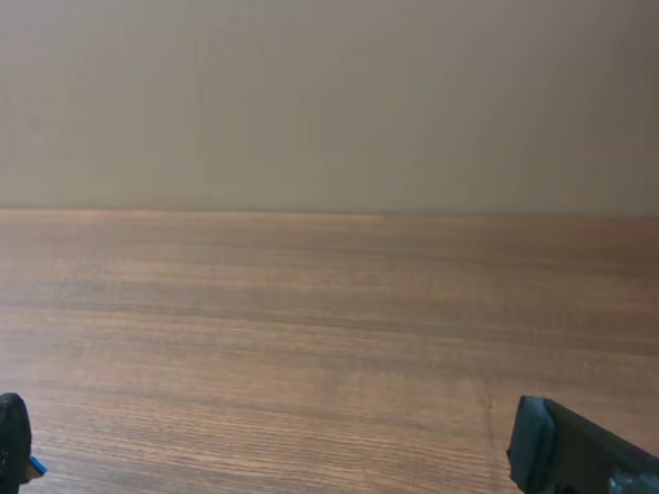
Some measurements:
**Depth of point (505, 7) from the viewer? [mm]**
About 518 millimeters

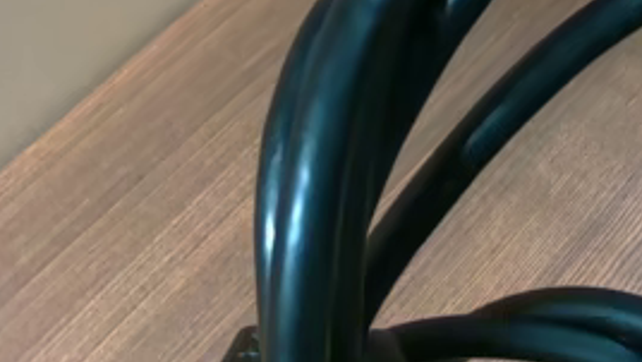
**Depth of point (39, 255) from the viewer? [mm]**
About 474 millimeters

